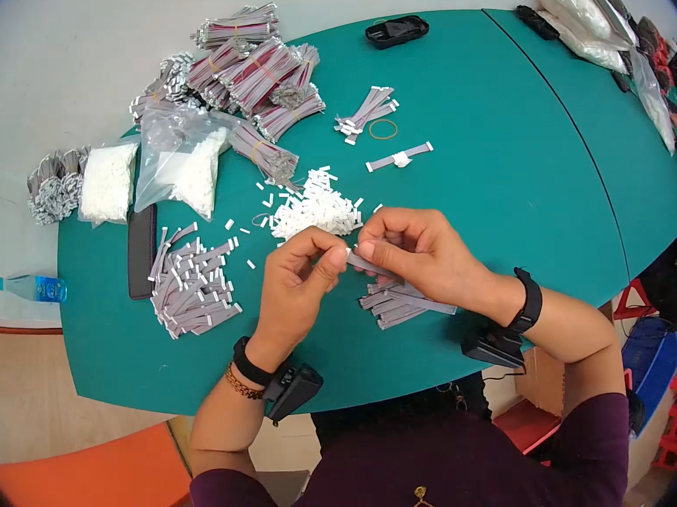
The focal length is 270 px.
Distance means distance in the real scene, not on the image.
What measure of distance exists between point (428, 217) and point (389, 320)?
0.14 metres

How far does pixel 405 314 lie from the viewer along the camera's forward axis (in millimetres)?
292

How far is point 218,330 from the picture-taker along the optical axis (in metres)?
0.33

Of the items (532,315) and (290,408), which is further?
(290,408)

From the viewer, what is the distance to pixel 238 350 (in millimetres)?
254

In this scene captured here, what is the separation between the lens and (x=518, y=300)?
206mm

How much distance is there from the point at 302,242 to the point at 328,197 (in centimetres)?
11.1

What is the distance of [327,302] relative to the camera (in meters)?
0.30

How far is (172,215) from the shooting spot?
37.0 cm

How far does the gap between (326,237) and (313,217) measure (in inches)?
3.65

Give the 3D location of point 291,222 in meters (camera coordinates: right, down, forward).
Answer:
(-0.056, -0.038, 0.323)

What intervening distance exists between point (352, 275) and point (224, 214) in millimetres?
198

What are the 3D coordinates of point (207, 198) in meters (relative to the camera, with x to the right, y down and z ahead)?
(-0.182, -0.076, 0.339)

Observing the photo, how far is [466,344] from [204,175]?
1.229 feet

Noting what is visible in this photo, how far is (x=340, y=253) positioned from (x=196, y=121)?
294 mm

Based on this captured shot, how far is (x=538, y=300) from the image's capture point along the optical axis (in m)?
0.20

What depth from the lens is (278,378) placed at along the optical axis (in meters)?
0.24

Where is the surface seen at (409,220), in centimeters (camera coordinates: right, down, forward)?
(5.7, -2.7, 21.1)

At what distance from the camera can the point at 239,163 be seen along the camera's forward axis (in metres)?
0.36
